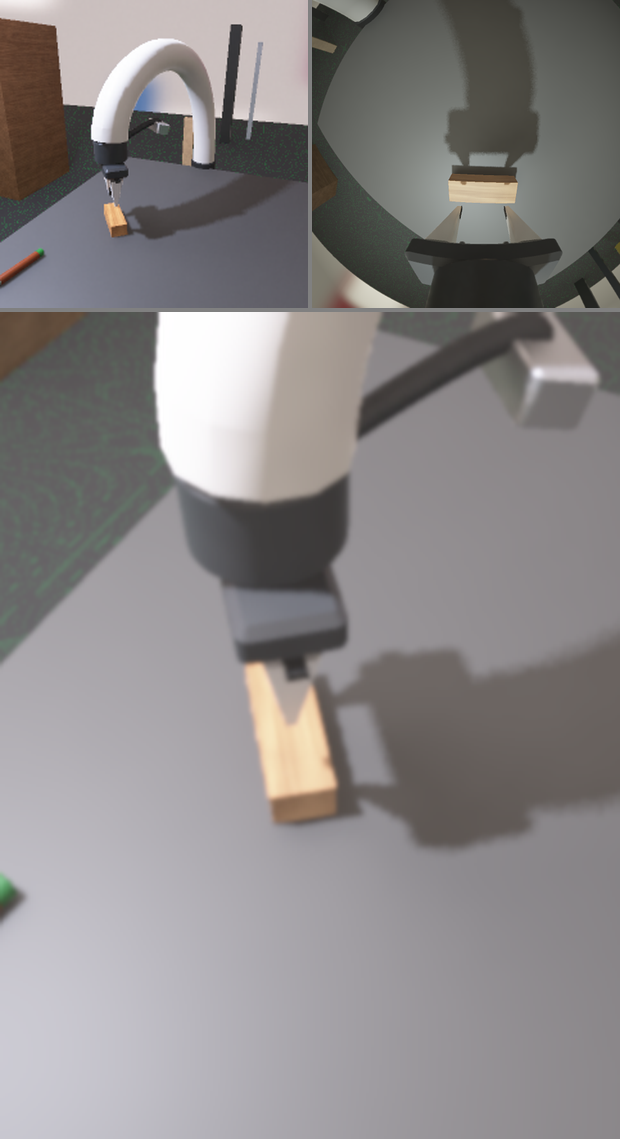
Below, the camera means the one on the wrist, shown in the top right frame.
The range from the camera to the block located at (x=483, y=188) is 0.207 m.
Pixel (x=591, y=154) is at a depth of 0.202 m.
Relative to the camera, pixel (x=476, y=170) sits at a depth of 0.232 m.
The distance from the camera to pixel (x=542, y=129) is 0.205 m.
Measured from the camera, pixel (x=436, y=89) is 0.208 m away.
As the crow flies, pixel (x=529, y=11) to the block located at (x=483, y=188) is 0.333 m.
